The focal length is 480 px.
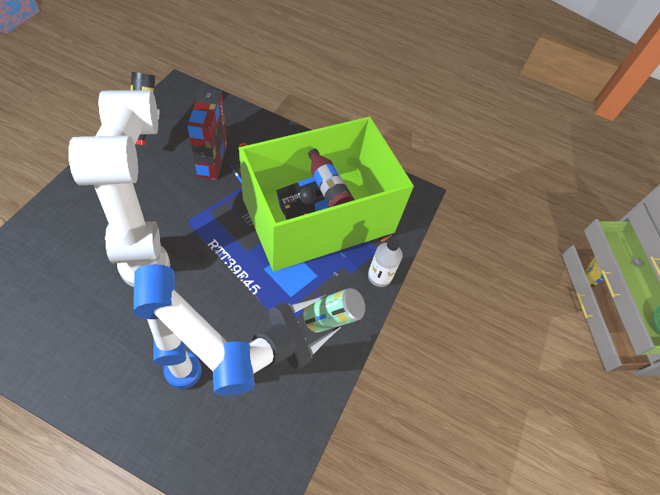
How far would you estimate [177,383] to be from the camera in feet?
3.581

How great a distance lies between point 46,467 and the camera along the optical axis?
1628 mm

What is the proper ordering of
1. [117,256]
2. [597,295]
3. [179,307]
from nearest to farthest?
[179,307], [117,256], [597,295]

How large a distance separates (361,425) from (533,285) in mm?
1040

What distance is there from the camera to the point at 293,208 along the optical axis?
1.277m

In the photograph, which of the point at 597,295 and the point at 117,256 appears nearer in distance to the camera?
the point at 117,256

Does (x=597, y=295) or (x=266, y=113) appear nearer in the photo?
(x=266, y=113)

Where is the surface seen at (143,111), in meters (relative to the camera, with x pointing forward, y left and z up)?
(1.043, 0.407, 0.296)

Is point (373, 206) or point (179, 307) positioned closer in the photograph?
point (179, 307)

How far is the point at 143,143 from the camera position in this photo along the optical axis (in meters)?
1.368

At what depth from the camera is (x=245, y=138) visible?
154.4 centimetres

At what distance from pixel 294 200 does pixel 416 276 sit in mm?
1050

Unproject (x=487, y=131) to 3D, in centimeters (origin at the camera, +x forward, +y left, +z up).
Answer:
(271.5, -89.1, 65.7)

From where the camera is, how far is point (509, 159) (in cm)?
261.9

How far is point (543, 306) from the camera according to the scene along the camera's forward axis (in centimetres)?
216.3

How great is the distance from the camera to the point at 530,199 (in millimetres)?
2487

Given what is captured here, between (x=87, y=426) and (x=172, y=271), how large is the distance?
52.4cm

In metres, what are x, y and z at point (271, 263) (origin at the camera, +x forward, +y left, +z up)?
(1.284, 0.156, -0.043)

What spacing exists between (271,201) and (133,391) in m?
0.631

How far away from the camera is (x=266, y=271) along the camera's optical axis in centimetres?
130.3

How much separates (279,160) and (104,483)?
1.248m

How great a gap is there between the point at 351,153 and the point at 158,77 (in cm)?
171.5

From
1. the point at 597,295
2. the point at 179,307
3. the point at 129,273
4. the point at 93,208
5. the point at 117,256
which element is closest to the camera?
the point at 179,307
